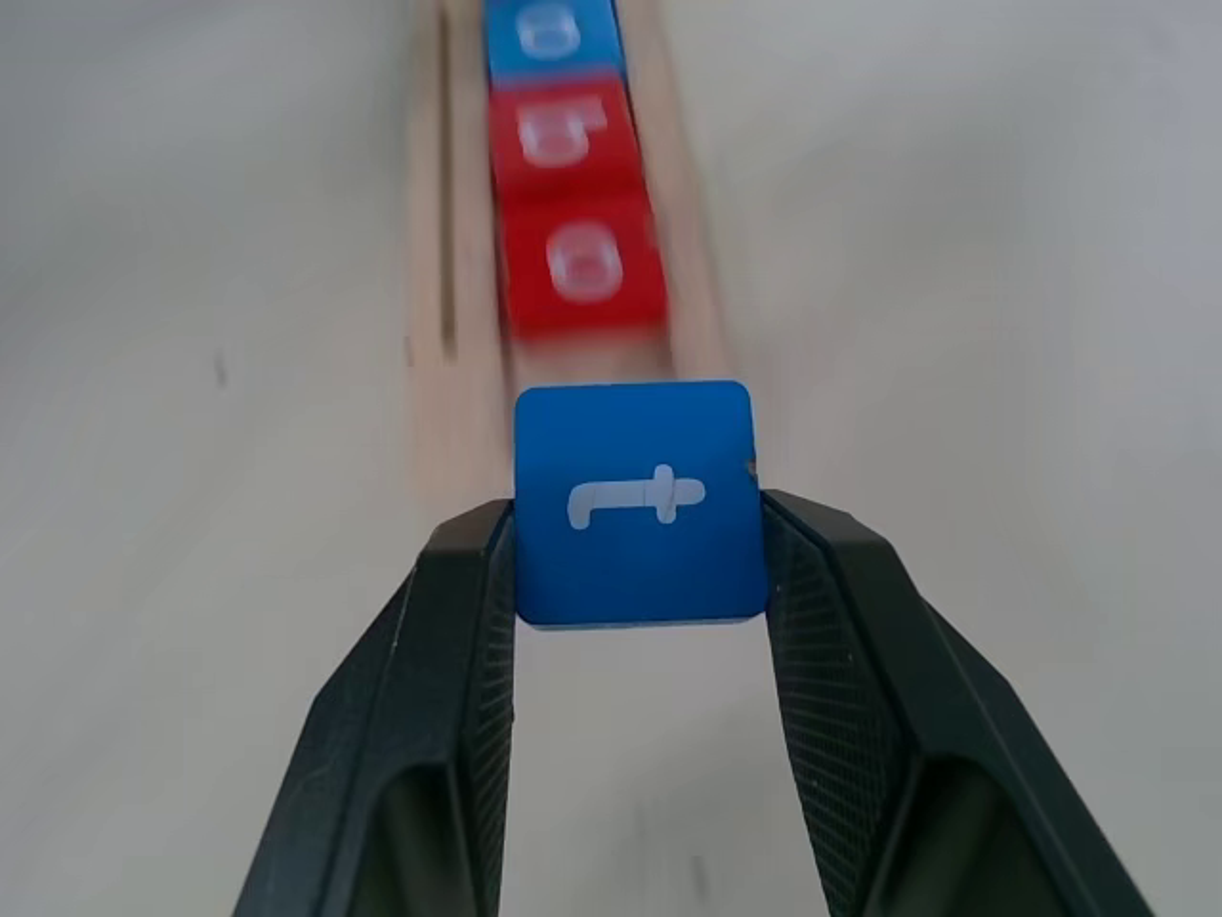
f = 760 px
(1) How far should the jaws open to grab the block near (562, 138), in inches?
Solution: 1.3
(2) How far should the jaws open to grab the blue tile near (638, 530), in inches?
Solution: 1.2
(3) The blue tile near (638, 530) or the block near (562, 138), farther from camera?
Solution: block
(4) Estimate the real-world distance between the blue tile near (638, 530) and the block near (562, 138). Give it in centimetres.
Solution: 10.8
